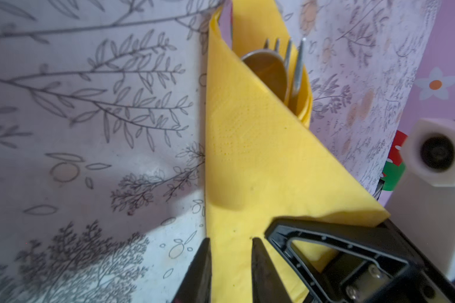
Horizontal alignment with the napkin at <273, 172> requires moving which way, left or right? Right.
How much farther forward along the approach axis is the napkin at <273, 172> than the fingertips? 2.2 cm.
